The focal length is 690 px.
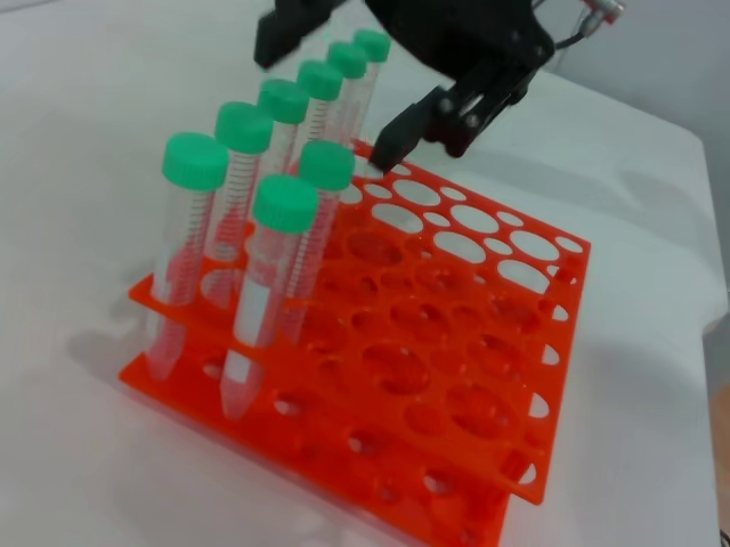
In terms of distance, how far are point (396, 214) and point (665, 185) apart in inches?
14.14

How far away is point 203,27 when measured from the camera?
2.100 ft

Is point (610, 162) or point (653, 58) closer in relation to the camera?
point (610, 162)

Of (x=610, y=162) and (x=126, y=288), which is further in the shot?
(x=610, y=162)

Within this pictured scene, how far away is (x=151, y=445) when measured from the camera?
277mm

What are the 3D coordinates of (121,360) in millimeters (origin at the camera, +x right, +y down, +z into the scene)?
(-103, 37, 306)

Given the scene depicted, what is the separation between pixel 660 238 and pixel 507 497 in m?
0.36

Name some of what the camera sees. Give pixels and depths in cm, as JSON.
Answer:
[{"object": "orange test tube rack", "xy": [457, 342], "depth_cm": 30.4}]

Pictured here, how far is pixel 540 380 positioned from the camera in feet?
0.98

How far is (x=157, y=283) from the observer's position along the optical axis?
262 millimetres

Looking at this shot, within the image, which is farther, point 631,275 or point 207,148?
point 631,275

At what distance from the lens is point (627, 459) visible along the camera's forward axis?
0.35m

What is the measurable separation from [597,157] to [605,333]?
0.29 meters

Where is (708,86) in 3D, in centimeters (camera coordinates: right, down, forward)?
(41.3, -22.5, 82.5)

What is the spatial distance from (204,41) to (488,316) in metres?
0.41

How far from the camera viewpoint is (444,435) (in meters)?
0.25

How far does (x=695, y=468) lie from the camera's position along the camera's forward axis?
0.36m

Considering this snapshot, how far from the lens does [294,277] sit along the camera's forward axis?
0.921ft
